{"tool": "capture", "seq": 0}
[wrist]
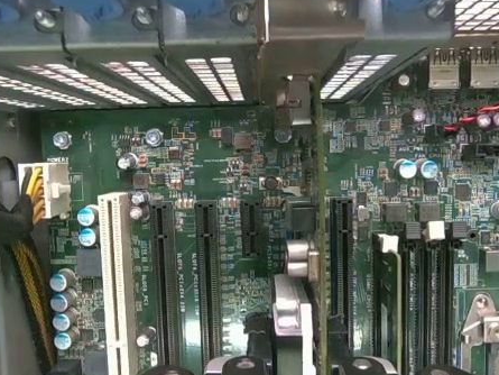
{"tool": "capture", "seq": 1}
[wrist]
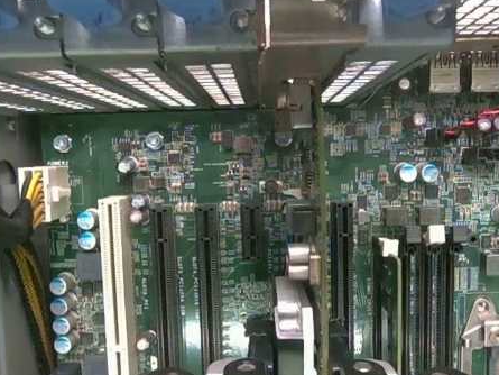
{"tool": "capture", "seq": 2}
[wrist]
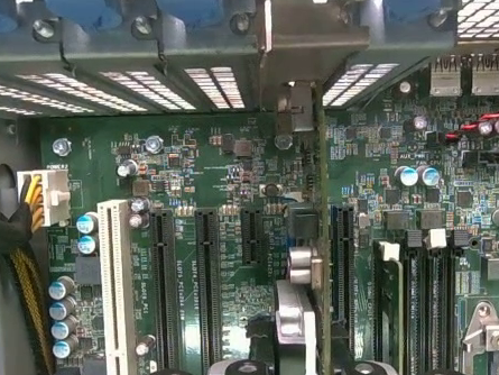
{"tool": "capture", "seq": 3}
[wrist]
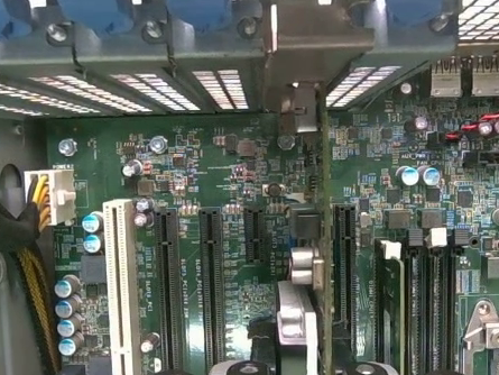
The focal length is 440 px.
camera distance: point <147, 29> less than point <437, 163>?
yep
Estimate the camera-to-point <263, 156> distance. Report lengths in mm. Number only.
205
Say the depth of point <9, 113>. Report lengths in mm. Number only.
176
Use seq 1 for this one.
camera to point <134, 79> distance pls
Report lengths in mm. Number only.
126
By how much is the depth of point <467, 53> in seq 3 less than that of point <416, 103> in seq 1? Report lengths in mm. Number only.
26
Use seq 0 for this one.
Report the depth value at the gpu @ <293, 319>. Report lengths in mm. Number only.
133
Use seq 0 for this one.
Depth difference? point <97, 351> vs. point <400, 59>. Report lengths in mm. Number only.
97
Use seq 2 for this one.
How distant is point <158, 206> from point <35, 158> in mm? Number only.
61
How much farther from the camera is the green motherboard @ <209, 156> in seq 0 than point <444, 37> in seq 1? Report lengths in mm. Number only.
112
